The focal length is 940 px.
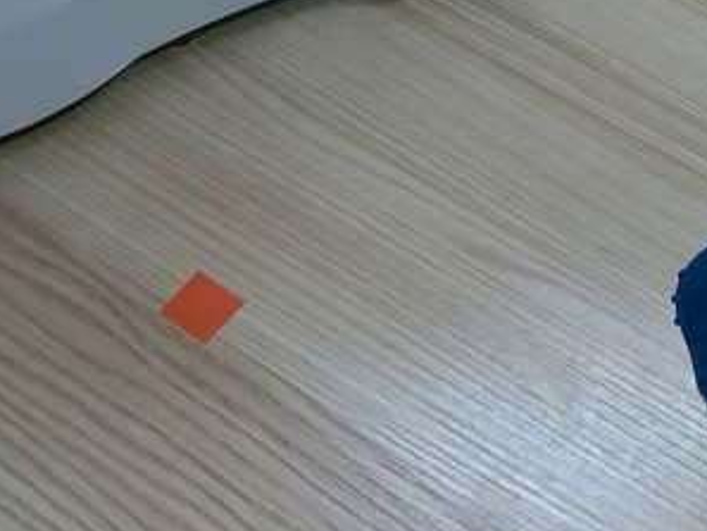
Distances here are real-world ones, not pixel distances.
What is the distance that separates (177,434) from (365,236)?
93mm

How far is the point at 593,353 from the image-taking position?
0.316 metres

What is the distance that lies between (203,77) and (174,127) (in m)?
0.025

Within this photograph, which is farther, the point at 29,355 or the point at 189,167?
the point at 189,167

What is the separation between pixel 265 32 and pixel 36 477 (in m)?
0.185

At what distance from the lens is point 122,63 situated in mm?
319

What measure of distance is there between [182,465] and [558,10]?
0.243 m

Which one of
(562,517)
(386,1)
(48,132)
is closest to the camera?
(562,517)

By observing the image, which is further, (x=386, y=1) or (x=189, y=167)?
(x=386, y=1)

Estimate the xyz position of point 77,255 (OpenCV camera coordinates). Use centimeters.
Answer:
(-9.0, -0.3, 30.7)

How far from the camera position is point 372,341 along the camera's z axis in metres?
0.307

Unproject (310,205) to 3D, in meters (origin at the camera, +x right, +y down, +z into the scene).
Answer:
(-0.015, -0.021, 0.328)

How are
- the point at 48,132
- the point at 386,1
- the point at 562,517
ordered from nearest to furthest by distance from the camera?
the point at 562,517 → the point at 48,132 → the point at 386,1

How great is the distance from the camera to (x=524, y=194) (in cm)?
34.3

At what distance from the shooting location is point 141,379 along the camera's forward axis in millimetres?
291

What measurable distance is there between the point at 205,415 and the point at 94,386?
35mm

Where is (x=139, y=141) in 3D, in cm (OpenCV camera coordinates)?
(-7.5, -4.4, 33.0)

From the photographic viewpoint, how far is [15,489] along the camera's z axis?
27.0cm

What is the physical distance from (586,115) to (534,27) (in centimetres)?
4.7

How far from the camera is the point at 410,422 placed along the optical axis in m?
0.296

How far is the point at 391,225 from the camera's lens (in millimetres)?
329

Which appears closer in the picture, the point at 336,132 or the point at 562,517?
the point at 562,517

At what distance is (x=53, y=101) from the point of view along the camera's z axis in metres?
0.308
